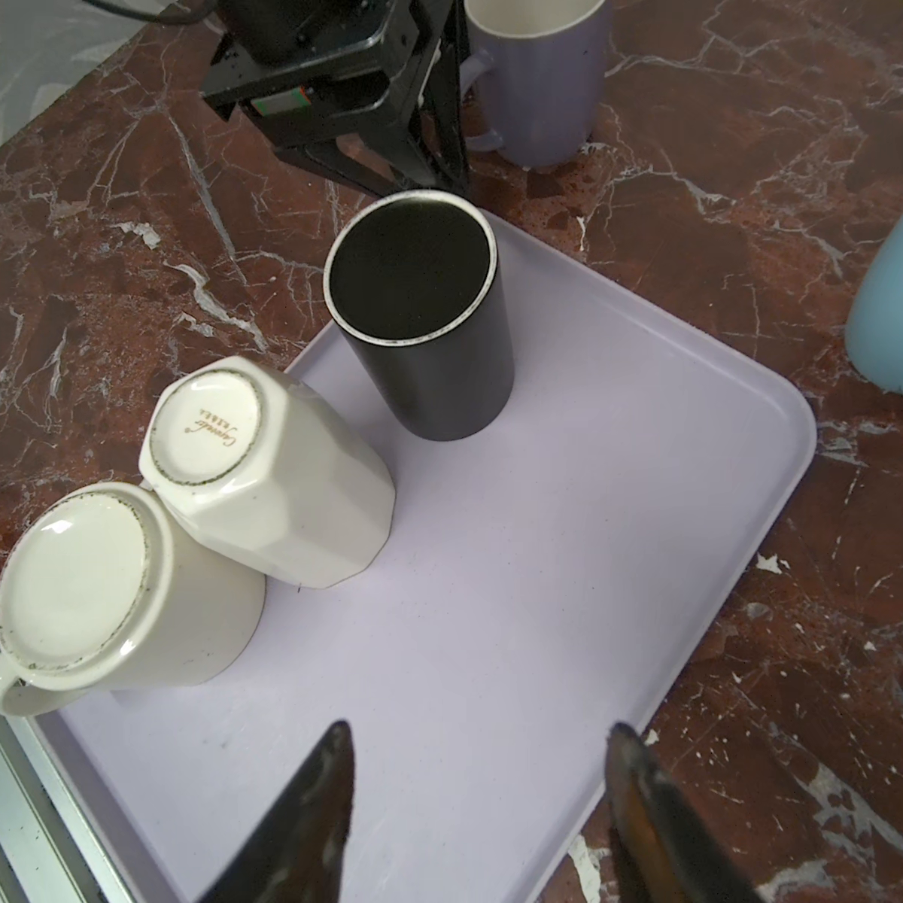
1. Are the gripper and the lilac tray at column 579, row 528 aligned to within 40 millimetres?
No.
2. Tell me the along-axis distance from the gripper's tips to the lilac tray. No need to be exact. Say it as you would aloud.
One hundred sixty-four millimetres.
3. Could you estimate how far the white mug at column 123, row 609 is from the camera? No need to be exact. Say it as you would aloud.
Two hundred six millimetres.
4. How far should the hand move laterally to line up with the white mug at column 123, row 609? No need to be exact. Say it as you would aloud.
Left by one hundred forty-four millimetres.
